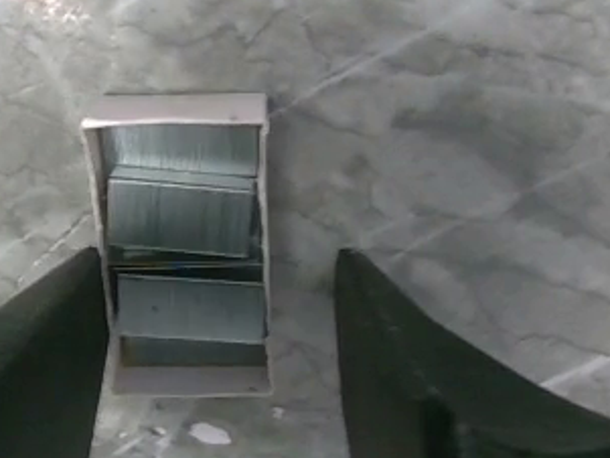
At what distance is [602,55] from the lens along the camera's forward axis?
137 mm

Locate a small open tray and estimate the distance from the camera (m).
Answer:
[177, 110], 0.127 m

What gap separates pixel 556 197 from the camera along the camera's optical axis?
5.81 inches

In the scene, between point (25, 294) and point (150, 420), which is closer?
point (25, 294)

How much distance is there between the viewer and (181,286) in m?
0.136

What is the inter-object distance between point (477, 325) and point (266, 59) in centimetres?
6.6

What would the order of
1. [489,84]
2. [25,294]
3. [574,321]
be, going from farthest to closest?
1. [574,321]
2. [489,84]
3. [25,294]

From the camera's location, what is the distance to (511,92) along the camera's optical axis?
139mm

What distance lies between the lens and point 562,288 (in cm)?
15.6

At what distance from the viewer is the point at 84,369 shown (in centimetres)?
12.6

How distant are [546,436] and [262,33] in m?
0.086

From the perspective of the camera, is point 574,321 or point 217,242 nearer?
point 217,242

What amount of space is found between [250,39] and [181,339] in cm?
5.3

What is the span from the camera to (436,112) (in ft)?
0.460

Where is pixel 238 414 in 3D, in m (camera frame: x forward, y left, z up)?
(0.166, 0.014, -0.038)

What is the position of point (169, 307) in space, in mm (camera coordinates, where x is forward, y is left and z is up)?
(137, 23, -13)

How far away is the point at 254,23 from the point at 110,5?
2.5 centimetres

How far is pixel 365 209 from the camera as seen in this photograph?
0.485 ft
